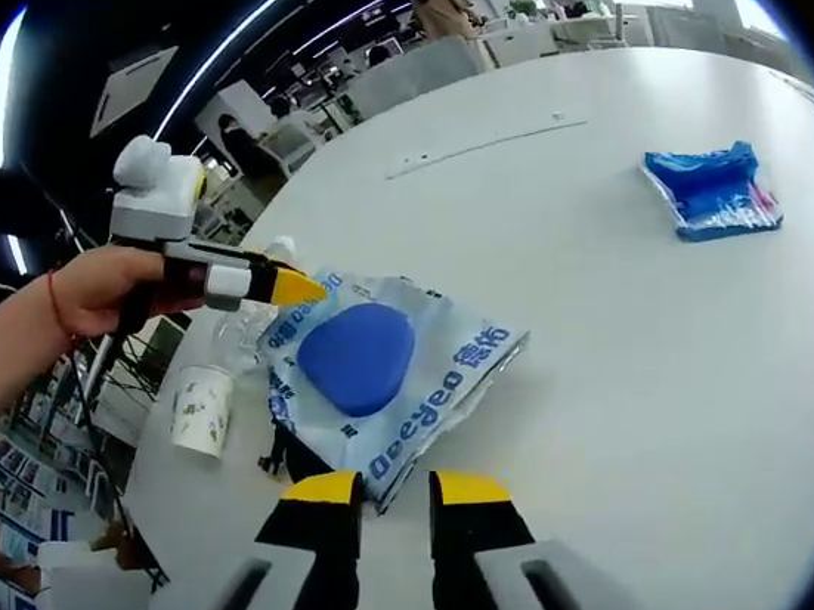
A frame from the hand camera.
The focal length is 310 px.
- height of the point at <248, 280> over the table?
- It's 3.5 inches up.
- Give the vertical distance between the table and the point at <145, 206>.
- It's 7.3 inches up.
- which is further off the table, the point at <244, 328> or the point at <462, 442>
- The point at <244, 328> is higher.
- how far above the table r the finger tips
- I'd estimate 1.3 inches.
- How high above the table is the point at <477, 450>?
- It's 0.0 inches up.
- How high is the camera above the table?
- It's 6.1 inches up.
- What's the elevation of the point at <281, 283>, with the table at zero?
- Its height is 2.7 inches.
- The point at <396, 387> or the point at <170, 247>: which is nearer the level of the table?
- The point at <396, 387> is lower.
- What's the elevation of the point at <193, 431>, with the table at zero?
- It's 1.7 inches up.
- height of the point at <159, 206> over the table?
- It's 6.9 inches up.
